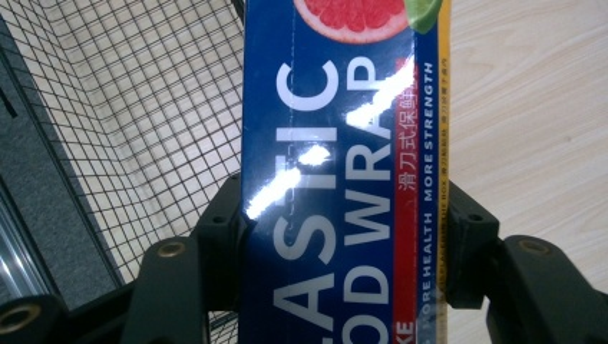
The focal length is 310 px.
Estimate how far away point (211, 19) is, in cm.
26.4
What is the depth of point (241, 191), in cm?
7.8
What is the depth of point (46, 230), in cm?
92.3
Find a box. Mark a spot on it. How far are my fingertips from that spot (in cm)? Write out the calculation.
Where the fingertips would meet: at (330, 192), depth ~ 11.4 cm
Box: at (347, 86), depth ~ 7.5 cm
Ahead = object depth - fingertip depth = 7.5 - 11.4 = -3.9 cm
Right of the fingertips ~ 0.1 cm
Down from the fingertips ~ -2.8 cm
Straight-line distance = sqrt(ahead**2 + right**2 + down**2) = sqrt((-3.9)**2 + 0.1**2 + (-2.8)**2) = 4.8 cm
